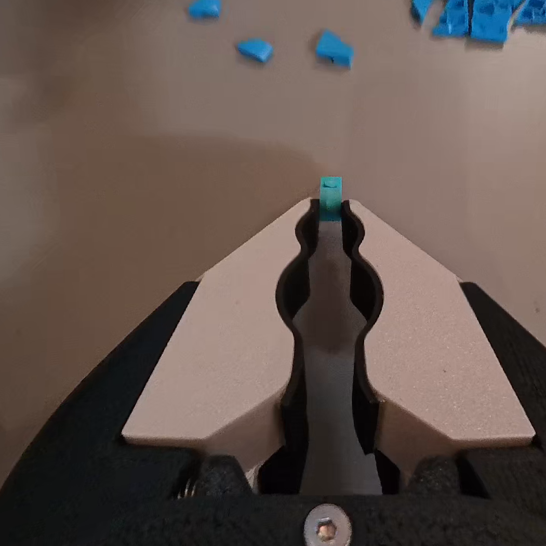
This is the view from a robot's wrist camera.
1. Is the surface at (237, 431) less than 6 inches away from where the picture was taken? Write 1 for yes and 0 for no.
1
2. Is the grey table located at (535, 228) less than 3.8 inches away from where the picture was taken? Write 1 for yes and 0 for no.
0
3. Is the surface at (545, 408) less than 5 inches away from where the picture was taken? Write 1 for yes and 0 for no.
1
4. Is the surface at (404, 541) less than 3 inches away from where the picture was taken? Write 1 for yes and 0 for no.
1
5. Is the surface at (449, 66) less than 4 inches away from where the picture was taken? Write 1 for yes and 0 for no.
0
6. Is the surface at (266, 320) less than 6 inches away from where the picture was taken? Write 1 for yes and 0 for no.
1
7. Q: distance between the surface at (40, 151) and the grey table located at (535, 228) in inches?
I get 8.6 inches.
